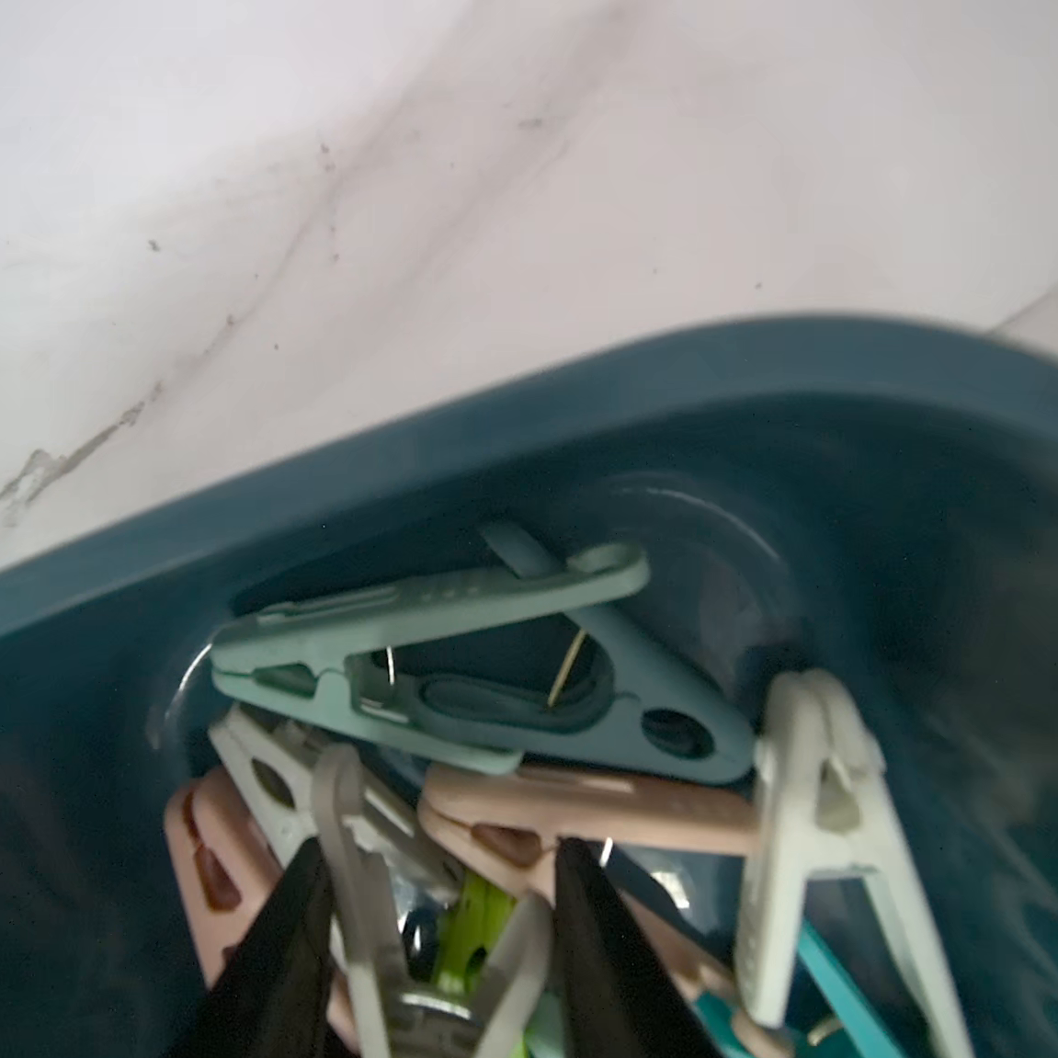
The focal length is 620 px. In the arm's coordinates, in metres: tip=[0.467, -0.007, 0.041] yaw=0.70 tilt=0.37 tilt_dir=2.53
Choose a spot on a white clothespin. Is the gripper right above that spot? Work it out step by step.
White clothespin: pixel (832, 831)
Spot straight below the gripper: (452, 829)
Gap right in the picture: about 0.062 m
Gap up in the picture: about 0.004 m
Picture right, in the arm's axes = (cos(yaw), sin(yaw)) = (cos(0.70), sin(0.70)) = (0.765, 0.644)
Picture up, in the arm's axes = (-sin(yaw), cos(yaw)) = (-0.644, 0.765)
Move = gap right * picture right + gap up * picture up = 0.062 * (0.765, 0.644) + 0.004 * (-0.644, 0.765) = (0.045, 0.043) m
New position = tip + move = (0.467, -0.007) + (0.045, 0.043) = (0.512, 0.036) m
Length of the move = sqrt(0.045^2 + 0.043^2) = 0.062 m
Lined up (within 0.02 m)? 0.062 >= 0.02, so no
